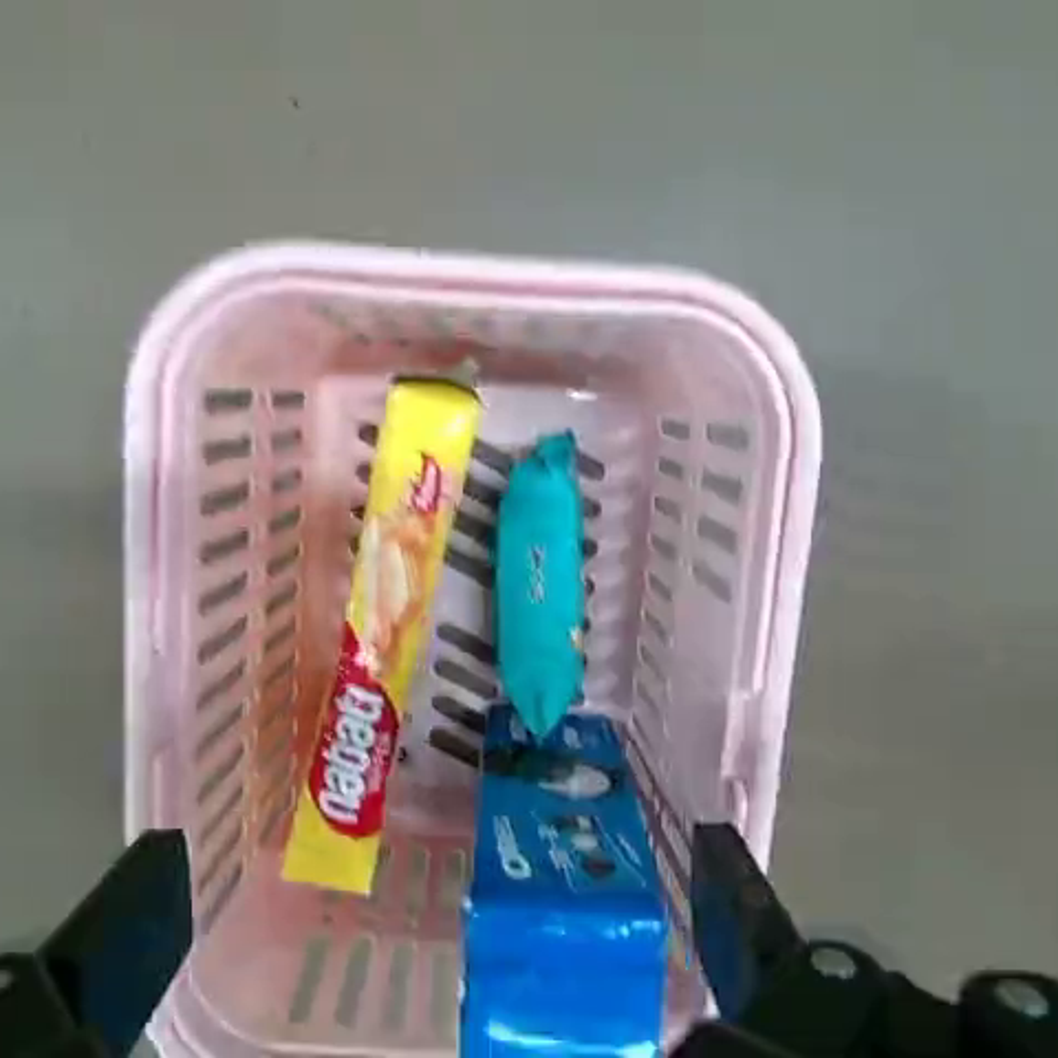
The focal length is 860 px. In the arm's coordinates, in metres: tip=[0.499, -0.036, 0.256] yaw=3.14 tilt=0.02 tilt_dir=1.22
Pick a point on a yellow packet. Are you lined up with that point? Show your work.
Yellow packet: at (430, 413)
Going straight down, the gripper lands at: (481, 575)
Error right in the picture ~ -0.014 m
Error up in the picture ~ 0.076 m
Picture right, in the arm's axes = (cos(yaw), sin(yaw)) = (cos(3.14), sin(3.14)) = (-1.000, 0.002)
Picture up, in the arm's axes = (-sin(yaw), cos(yaw)) = (-0.002, -1.000)
Move = error right * picture right + error up * picture up = -0.014 * (-1.000, 0.002) + 0.076 * (-0.002, -1.000) = (0.014, -0.076) m
Goal = tip + move = (0.499, -0.036) + (0.014, -0.076) = (0.513, -0.112) m
Distance to move = sqrt(0.014**2 + (-0.076)**2) = 0.077 m
Lined up (within 0.02 m)? 0.077 >= 0.02, so no
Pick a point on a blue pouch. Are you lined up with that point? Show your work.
Blue pouch: at (538, 519)
Going straight down, the gripper lands at: (481, 575)
Error right in the picture ~ 0.025 m
Error up in the picture ~ 0.033 m
Picture right, in the arm's axes = (cos(yaw), sin(yaw)) = (cos(3.14), sin(3.14)) = (-1.000, 0.002)
Picture up, in the arm's axes = (-sin(yaw), cos(yaw)) = (-0.002, -1.000)
Move = error right * picture right + error up * picture up = 0.025 * (-1.000, 0.002) + 0.033 * (-0.002, -1.000) = (-0.025, -0.033) m
Goal = tip + move = (0.499, -0.036) + (-0.025, -0.033) = (0.474, -0.069) m
Distance to move = sqrt((-0.025)**2 + (-0.033)**2) = 0.041 m
Lined up (within 0.02 m)? 0.041 >= 0.02, so no
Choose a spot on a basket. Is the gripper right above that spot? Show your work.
Basket: at (263, 364)
Going straight down, the gripper lands at: (481, 575)
Error right in the picture ~ -0.075 m
Error up in the picture ~ 0.094 m
Picture right, in the arm's axes = (cos(yaw), sin(yaw)) = (cos(3.14), sin(3.14)) = (-1.000, 0.002)
Picture up, in the arm's axes = (-sin(yaw), cos(yaw)) = (-0.002, -1.000)
Move = error right * picture right + error up * picture up = -0.075 * (-1.000, 0.002) + 0.094 * (-0.002, -1.000) = (0.075, -0.094) m
Goal = tip + move = (0.499, -0.036) + (0.075, -0.094) = (0.574, -0.130) m
Distance to move = sqrt(0.075**2 + (-0.094)**2) = 0.120 m
Lined up (within 0.02 m)? 0.120 >= 0.02, so no
